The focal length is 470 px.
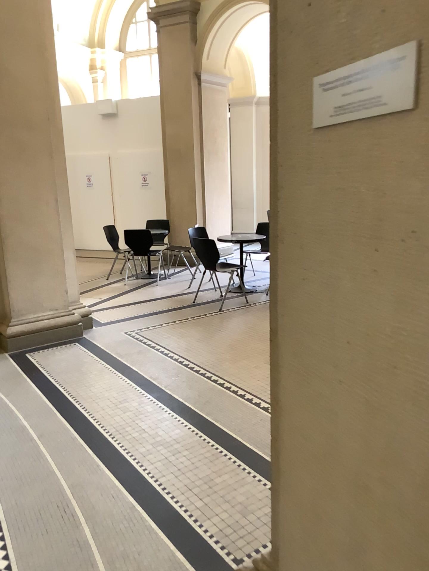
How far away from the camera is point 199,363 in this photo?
3869mm

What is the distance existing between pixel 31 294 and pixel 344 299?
4.07 metres

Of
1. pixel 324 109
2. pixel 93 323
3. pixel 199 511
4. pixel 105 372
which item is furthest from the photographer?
pixel 93 323

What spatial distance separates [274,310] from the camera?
1.14m

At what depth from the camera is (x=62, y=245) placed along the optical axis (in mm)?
4527

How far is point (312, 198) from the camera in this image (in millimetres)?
882

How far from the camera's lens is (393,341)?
712mm

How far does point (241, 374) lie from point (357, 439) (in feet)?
9.24

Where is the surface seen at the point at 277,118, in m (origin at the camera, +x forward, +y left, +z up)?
(1.08, -0.14, 0.38)

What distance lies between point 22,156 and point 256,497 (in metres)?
3.44

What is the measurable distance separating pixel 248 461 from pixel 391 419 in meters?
1.89

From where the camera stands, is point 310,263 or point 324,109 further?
point 310,263

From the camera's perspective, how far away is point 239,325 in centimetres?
472

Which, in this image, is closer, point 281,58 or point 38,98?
point 281,58

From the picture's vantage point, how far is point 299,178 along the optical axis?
0.92m

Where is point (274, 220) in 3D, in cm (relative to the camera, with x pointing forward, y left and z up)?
(113, -14, 15)

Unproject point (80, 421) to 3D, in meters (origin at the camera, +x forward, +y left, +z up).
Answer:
(2.95, 0.84, -0.86)

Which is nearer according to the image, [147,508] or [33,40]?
[147,508]

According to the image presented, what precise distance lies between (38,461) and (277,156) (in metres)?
2.21

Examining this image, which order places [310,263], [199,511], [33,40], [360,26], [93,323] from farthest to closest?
1. [93,323]
2. [33,40]
3. [199,511]
4. [310,263]
5. [360,26]

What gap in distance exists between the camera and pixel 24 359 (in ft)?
13.4

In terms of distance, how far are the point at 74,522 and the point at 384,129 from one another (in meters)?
2.08

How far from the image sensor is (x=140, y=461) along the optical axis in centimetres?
251
